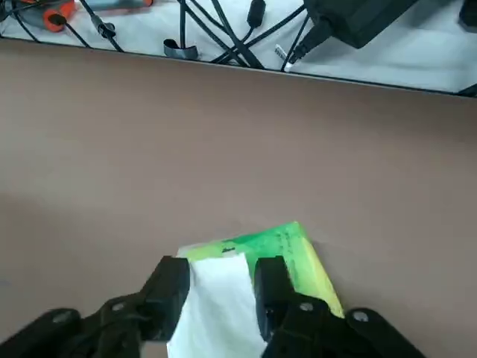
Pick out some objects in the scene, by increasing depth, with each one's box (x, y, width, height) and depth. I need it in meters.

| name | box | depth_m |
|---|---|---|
| green yellow tissue packet | [179, 222, 165, 95] | 0.178 |
| black power adapter | [290, 0, 128, 63] | 0.245 |
| black cable | [212, 0, 53, 69] | 0.314 |
| black cable | [185, 4, 63, 63] | 0.322 |
| black cable | [211, 5, 94, 58] | 0.325 |

